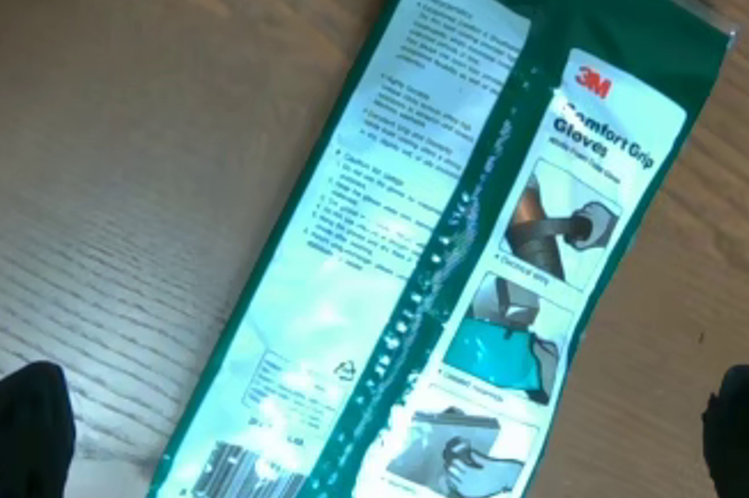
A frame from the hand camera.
If the image were mistakenly rotated a full 360 degrees, which side of centre would the barcode land on, right or left? Format: JSON
Answer: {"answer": "left"}
If the left and right halves of the photo were swapped, would the barcode end up in the right half? Format: JSON
Answer: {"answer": "yes"}
